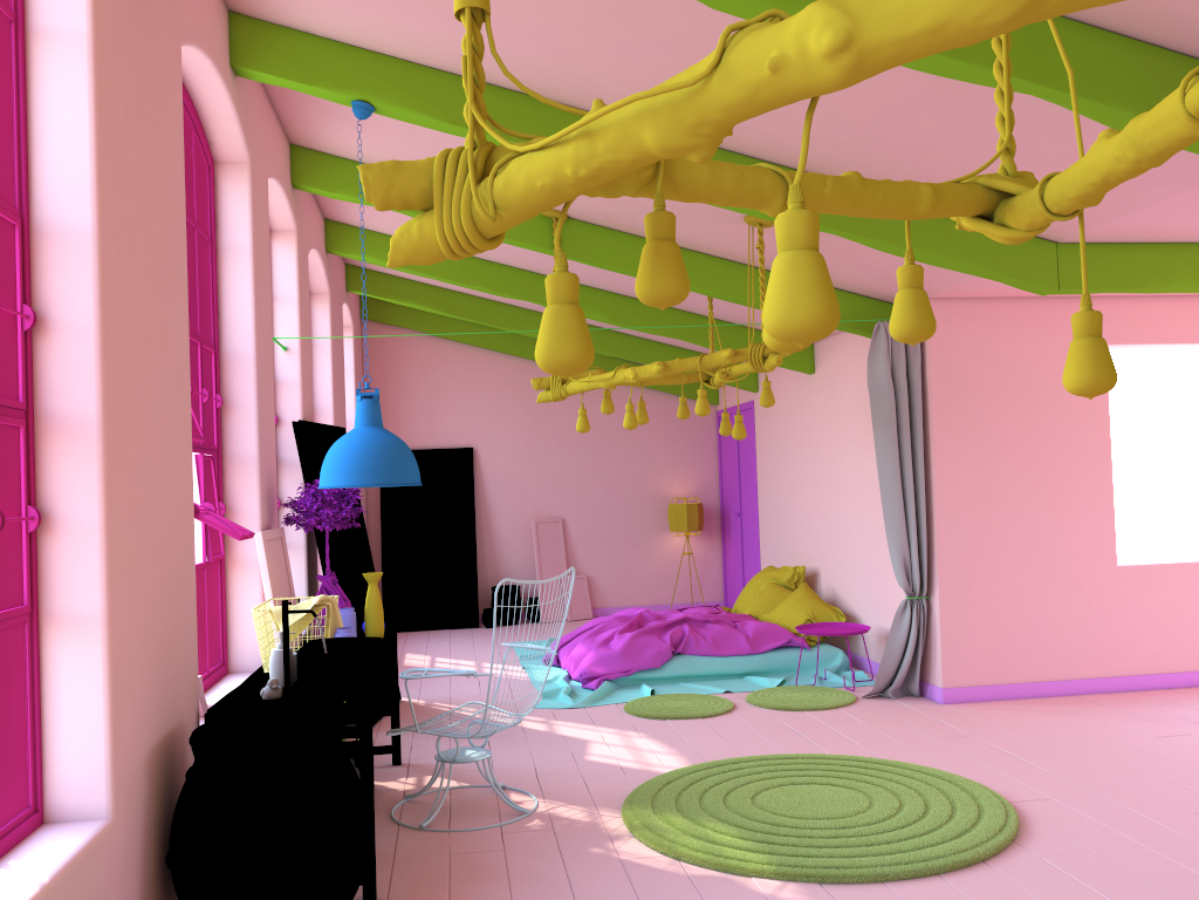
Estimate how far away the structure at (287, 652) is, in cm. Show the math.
Edges: (287, 600), (288, 688)
Physical size ≈ 39.2 cm
Apparent size = √((288 − 287)² + (688 − 600)²) = 88 px
Focal length ≈ 1040 px
Distance = focal length × physical size ÷ apparent size = 1040 × 39.2 ÷ 88 = 463.3 cm
